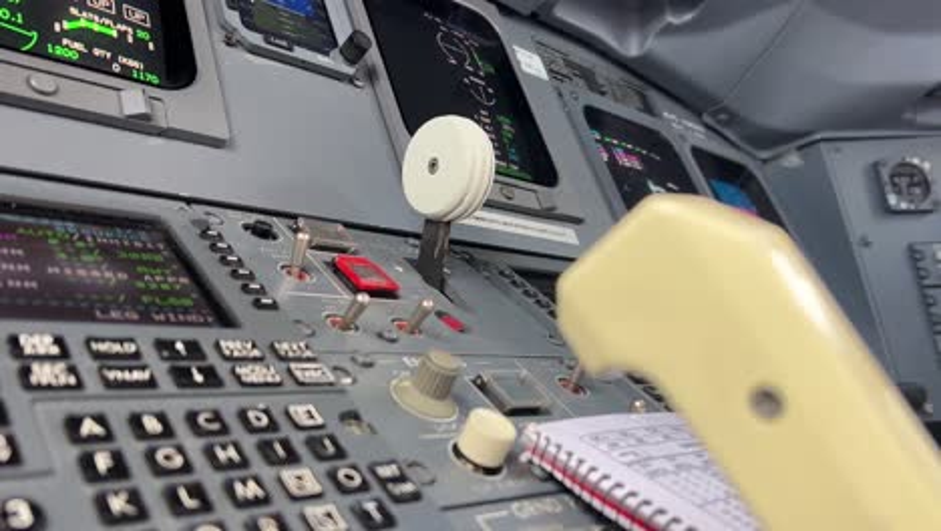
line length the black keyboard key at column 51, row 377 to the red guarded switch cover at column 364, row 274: 13.4 cm
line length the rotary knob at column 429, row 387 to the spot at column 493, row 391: 3.5 cm
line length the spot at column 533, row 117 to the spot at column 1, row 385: 37.1 cm
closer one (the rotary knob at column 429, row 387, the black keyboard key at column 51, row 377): the black keyboard key
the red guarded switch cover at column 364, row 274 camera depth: 42.2 cm
